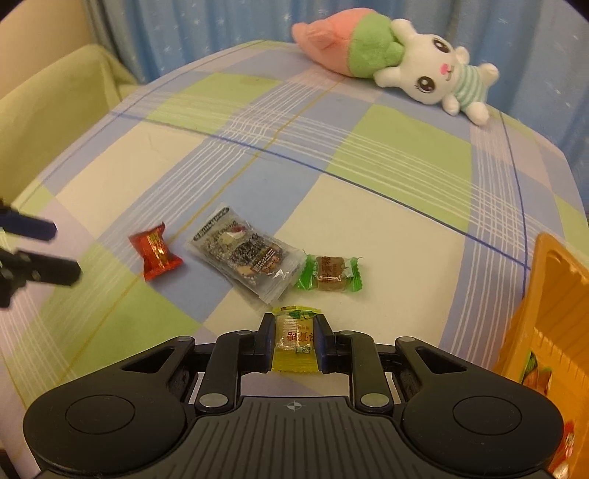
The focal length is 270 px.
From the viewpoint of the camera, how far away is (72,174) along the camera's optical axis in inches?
11.10

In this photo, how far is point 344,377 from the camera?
0.157 m

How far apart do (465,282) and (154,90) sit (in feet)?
1.822

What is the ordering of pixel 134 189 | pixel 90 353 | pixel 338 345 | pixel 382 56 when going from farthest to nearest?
1. pixel 382 56
2. pixel 134 189
3. pixel 90 353
4. pixel 338 345

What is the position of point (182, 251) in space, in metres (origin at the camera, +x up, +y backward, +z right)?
(0.003, -0.209, -0.088)

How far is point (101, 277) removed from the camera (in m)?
0.196

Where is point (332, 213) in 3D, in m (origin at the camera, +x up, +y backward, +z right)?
(0.035, -0.226, 0.032)

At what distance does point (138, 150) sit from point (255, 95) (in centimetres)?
18.0

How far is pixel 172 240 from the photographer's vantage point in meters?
0.215

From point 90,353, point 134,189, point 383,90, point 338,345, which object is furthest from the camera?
point 383,90

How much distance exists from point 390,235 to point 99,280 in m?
0.247

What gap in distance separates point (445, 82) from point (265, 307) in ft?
1.288

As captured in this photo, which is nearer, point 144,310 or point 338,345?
point 338,345

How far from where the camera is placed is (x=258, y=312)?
18.2 centimetres

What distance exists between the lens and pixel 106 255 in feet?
0.682

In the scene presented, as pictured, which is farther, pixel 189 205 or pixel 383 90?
pixel 383 90

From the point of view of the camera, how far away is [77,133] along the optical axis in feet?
2.741

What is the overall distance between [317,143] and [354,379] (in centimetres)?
26.3

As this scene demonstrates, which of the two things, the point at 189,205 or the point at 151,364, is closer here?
the point at 151,364

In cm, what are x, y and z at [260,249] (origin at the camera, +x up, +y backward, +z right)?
(0.4, -18.3, -2.1)

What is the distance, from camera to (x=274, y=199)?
236mm

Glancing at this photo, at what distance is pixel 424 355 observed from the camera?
0.253 feet

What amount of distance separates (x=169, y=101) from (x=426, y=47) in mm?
402
